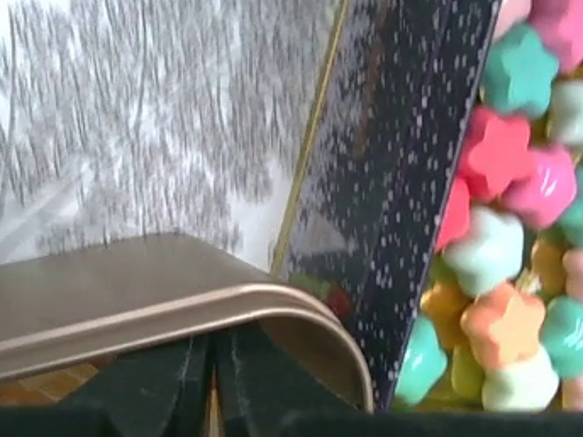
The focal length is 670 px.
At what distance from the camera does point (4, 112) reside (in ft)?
0.447

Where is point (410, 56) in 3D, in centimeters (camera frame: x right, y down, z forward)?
(2.5, -3.4, 14.2)

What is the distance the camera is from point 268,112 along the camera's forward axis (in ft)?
0.543

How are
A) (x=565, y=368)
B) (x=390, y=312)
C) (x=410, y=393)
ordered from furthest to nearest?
(x=565, y=368) > (x=410, y=393) > (x=390, y=312)

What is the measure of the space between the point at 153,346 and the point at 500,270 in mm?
115

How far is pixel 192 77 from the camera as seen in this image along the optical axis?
155 millimetres

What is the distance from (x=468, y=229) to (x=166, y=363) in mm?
110

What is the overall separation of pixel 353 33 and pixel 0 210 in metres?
0.092

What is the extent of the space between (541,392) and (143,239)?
0.398 ft

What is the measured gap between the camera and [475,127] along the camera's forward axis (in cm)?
17.5

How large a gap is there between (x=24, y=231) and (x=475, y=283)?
0.385ft

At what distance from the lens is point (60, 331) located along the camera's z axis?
9.3cm

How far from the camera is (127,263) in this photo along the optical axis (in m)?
0.129

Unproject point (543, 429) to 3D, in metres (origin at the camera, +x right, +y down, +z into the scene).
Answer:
(0.013, 0.011, 0.035)

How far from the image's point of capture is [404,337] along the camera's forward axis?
0.412 feet

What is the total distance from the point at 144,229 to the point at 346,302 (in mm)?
50

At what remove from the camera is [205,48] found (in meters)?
0.156

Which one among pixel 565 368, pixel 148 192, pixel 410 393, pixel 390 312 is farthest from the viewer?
pixel 565 368

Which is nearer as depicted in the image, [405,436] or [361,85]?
[405,436]

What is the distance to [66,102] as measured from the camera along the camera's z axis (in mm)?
142

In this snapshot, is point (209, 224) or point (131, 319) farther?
point (209, 224)

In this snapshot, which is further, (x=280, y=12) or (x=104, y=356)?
(x=280, y=12)

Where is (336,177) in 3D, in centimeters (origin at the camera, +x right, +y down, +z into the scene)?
(1.0, -1.0, 15.7)
